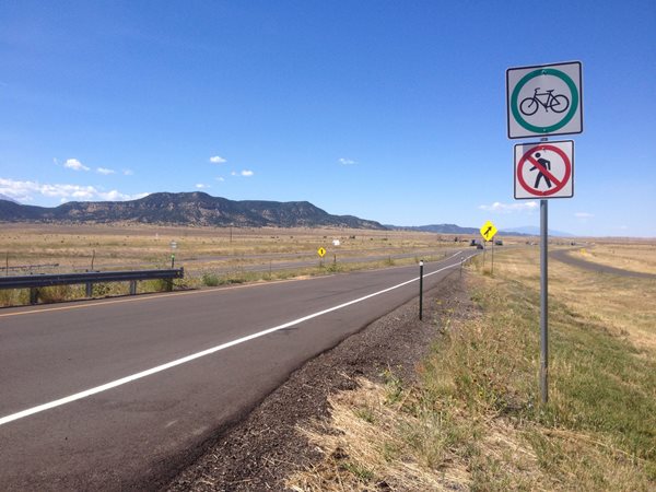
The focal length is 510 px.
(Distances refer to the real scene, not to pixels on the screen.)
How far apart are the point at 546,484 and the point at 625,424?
255 centimetres

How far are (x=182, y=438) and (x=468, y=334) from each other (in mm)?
5759

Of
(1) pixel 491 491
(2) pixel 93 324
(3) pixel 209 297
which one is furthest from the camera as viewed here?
(3) pixel 209 297

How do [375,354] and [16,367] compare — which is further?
[375,354]

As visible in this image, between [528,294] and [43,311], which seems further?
[528,294]

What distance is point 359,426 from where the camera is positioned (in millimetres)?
4633

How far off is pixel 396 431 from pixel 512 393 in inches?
96.8

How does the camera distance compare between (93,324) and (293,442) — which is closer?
(293,442)

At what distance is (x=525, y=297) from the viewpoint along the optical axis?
21.5 metres

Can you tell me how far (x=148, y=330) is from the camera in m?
9.86

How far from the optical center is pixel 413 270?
35.5 meters

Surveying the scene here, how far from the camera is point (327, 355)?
26.7 feet

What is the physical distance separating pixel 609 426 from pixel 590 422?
0.19 m

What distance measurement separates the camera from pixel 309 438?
14.6 ft

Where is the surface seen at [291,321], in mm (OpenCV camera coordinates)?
(-834, 1731, 11594)

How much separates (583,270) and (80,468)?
200 feet

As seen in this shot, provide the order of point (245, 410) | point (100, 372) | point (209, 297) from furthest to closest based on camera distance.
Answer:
1. point (209, 297)
2. point (100, 372)
3. point (245, 410)

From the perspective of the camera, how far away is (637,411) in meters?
6.31

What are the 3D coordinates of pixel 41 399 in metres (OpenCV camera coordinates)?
(-3.10, 1.66, 5.50)

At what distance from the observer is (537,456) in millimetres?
4223

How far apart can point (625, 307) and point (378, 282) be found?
13946mm

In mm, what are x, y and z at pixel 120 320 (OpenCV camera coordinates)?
(-4481, 1620, 11008)

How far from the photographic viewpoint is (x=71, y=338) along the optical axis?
8922 mm
